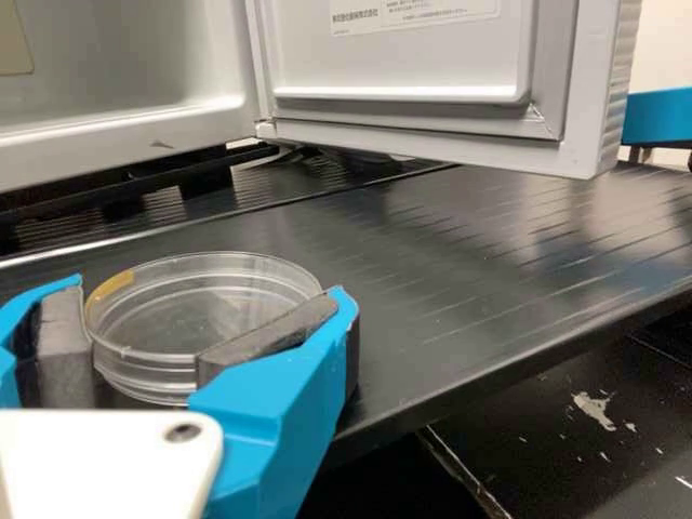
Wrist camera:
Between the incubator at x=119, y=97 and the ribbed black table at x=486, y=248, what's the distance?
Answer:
56.0 centimetres
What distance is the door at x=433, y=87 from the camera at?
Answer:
32.2 centimetres
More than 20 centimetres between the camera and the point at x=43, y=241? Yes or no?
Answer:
yes
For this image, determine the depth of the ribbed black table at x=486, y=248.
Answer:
29.0 centimetres
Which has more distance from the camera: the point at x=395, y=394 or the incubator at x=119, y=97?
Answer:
the incubator at x=119, y=97
